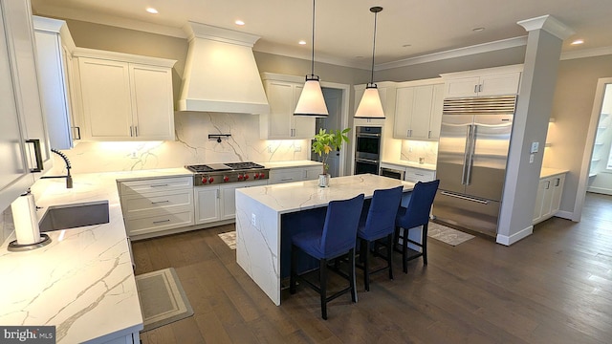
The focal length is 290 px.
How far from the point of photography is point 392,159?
235 inches

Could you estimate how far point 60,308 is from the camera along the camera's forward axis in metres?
1.14

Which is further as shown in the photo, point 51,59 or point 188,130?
point 188,130

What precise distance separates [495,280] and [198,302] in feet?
10.0

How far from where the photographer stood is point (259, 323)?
2.41 metres

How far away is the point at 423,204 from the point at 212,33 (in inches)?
142

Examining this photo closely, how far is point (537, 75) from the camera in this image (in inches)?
145

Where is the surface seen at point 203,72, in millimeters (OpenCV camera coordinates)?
(-1448, -1408, 4129)

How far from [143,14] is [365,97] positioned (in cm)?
293

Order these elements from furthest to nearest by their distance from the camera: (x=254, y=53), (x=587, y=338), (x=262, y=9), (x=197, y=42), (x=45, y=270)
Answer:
(x=254, y=53) → (x=197, y=42) → (x=262, y=9) → (x=587, y=338) → (x=45, y=270)

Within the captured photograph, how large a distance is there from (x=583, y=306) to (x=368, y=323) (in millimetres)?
2081

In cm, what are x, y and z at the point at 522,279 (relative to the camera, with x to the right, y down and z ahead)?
(235, 117, 318)

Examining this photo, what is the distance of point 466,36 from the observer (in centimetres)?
425

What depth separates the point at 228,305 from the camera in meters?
2.62

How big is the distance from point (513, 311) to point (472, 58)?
393 centimetres

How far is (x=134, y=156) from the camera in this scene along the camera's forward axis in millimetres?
4168

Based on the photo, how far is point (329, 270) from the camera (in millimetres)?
3186

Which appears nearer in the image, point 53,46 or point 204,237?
point 53,46

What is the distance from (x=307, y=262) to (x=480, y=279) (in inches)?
73.9

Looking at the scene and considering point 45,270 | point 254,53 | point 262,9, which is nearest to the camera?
point 45,270

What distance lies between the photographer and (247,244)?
304 centimetres

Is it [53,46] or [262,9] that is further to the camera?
[262,9]

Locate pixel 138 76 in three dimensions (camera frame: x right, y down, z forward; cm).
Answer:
(-217, -123, 379)
